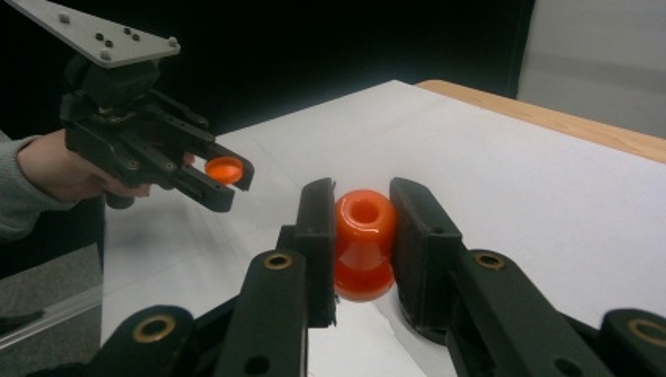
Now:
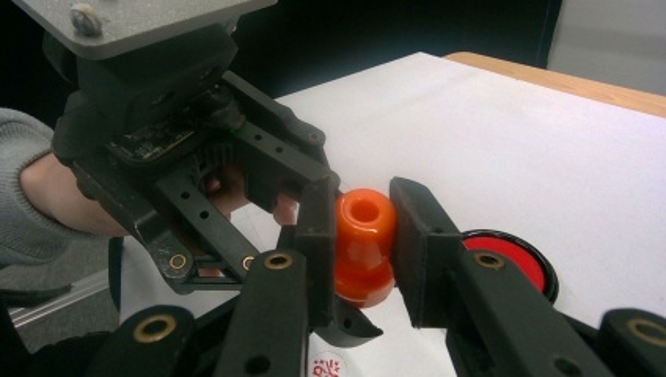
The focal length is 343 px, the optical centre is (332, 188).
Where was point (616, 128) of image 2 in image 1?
[566, 155]
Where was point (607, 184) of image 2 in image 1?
[556, 207]
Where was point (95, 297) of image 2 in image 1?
[68, 323]
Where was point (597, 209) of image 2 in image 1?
[546, 231]
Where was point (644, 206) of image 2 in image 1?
[586, 227]
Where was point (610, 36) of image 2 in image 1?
[573, 64]
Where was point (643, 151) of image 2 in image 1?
[588, 177]
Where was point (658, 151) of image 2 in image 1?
[601, 177]
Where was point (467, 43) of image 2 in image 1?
[441, 70]
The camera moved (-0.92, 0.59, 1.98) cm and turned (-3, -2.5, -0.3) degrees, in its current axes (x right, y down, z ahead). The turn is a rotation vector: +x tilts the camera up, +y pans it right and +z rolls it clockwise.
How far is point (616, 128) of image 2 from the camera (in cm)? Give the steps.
Match in image 1: (566, 155)
Lens distortion: small
Without the rotation = (566, 155) rotated by (3, 2.5, 0.3) degrees = (590, 137)
Shift in x = 590 - 616 = -26 px
Pixels from centre = 590 - 332 = 258 px
Depth = (focal length × move right - pixels from centre × move ahead) / shift = (343 × (-0.92) - 258 × 1.98) / (-26) = (-315.56 - 510.84) / (-26) = -826.4 / (-26) = 31.8 cm
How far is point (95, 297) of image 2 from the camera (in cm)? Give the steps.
Match in image 1: (68, 323)
Lens distortion: small
Without the rotation = (68, 323) rotated by (3, 2.5, 0.3) degrees = (95, 298)
Shift in y = 298 - 297 = 1 px, too small to triangulate
Estimated depth ≈ 119.5 cm
